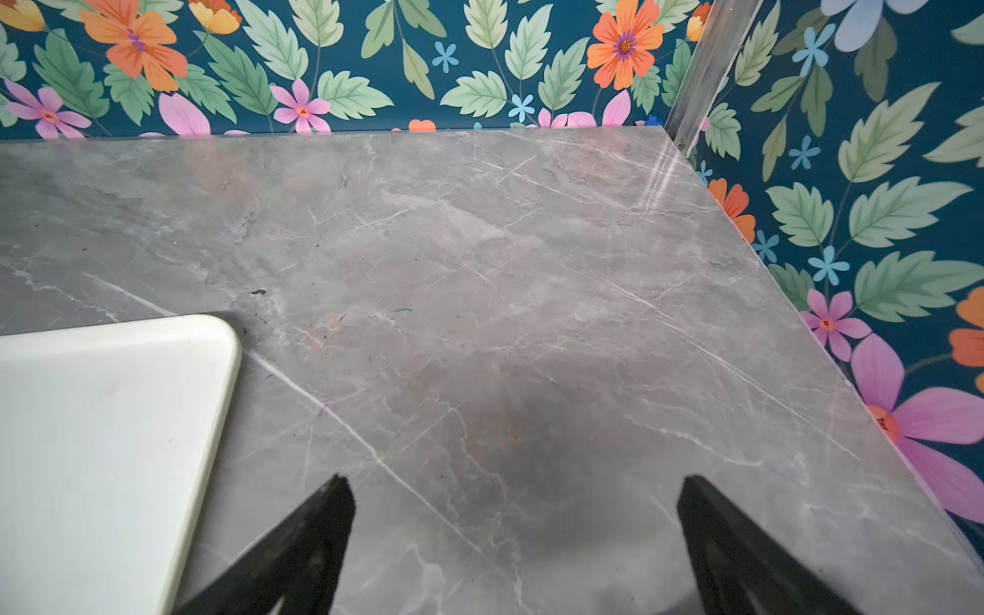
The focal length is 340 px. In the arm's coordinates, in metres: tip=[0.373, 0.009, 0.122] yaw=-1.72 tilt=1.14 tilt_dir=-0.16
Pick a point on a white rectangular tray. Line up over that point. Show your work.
White rectangular tray: at (114, 395)
Spot straight below the gripper: (503, 541)
Gap right in the image ≈ -0.234 m
Gap up in the image ≈ 0.068 m
Image right, in the arm's axes = (cos(yaw), sin(yaw)) = (cos(-1.72), sin(-1.72)) = (-0.149, -0.989)
Image up, in the arm's axes = (-sin(yaw), cos(yaw)) = (0.989, -0.149)
Move = gap right * image right + gap up * image up = -0.234 * (-0.149, -0.989) + 0.068 * (0.989, -0.149) = (0.102, 0.221) m
Goal = tip + move = (0.373, 0.009) + (0.102, 0.221) = (0.475, 0.230) m
Distance to move = sqrt(0.102^2 + 0.221^2) = 0.243 m
Lined up to begin with (within 0.02 m)? 0.243 >= 0.02, so no
